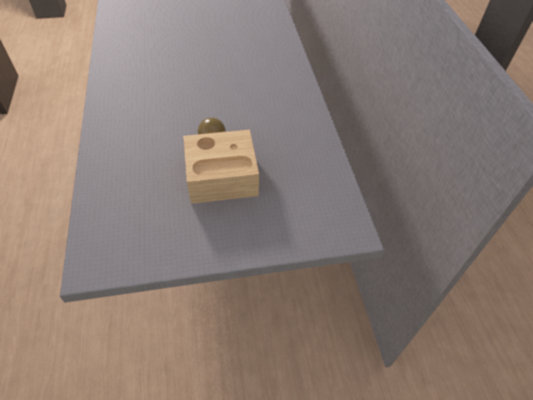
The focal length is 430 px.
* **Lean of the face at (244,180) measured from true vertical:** 1°
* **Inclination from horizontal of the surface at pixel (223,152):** 1°
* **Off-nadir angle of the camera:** 38°
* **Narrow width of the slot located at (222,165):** 2 inches
